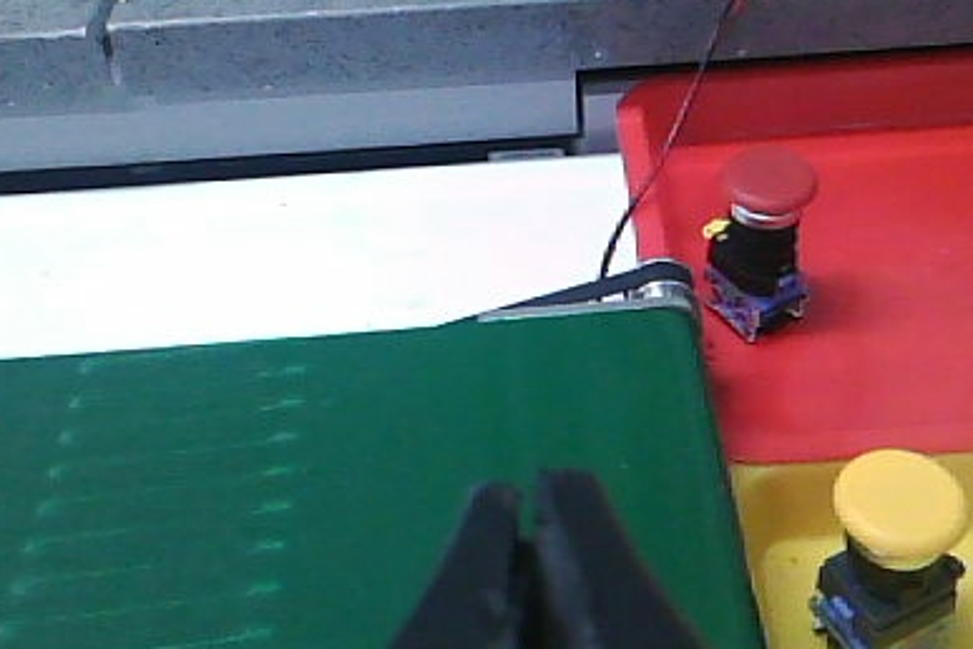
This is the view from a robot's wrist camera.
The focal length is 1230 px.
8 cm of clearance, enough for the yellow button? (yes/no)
yes
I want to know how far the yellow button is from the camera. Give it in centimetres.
35.6 cm
